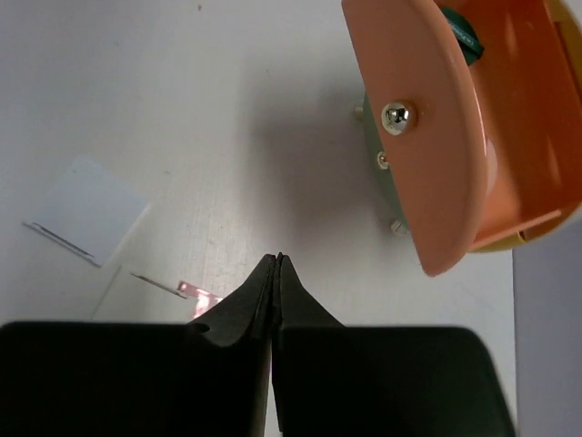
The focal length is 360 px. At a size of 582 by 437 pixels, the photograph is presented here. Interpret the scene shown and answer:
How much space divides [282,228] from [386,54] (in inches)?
8.47

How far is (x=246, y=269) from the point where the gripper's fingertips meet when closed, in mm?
232

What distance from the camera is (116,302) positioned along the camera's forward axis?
315 mm

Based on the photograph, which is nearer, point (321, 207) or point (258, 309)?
point (258, 309)

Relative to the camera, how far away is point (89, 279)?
1.054 feet

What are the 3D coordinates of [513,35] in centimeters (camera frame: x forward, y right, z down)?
(27.4, 17.3, -14.7)

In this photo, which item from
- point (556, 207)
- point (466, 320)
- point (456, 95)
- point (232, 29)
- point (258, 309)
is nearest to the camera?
point (258, 309)

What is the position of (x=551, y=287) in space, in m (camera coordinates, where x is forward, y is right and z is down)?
(0.471, 0.348, 0.085)

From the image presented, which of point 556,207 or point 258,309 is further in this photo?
point 556,207

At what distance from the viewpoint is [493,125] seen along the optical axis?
28.5cm

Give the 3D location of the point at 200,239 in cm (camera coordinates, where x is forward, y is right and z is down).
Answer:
(36.3, -9.2, 1.6)

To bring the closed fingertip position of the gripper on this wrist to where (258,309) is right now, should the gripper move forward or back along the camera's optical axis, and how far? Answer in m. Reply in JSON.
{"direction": "back", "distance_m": 0.061}

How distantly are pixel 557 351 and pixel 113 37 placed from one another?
2.093 ft

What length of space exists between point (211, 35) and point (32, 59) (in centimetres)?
17.8

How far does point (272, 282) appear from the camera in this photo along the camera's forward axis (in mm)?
110

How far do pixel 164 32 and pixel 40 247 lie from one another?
25.2cm

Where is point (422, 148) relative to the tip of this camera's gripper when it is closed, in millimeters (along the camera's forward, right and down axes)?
(73, 88, -63)

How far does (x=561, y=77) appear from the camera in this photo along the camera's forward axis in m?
0.248

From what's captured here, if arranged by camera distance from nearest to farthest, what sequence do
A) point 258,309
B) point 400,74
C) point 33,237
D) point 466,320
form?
point 258,309
point 400,74
point 33,237
point 466,320

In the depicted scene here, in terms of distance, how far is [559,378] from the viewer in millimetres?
443

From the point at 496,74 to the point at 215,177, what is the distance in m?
0.275

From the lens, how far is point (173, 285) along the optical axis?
1.136 feet

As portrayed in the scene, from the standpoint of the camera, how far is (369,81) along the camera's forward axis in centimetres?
25.4

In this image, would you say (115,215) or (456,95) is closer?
(456,95)

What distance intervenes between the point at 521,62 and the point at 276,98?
245 mm

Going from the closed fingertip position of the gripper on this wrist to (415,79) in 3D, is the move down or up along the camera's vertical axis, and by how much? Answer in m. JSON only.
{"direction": "up", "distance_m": 0.104}

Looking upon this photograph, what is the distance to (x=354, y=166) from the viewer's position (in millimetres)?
444
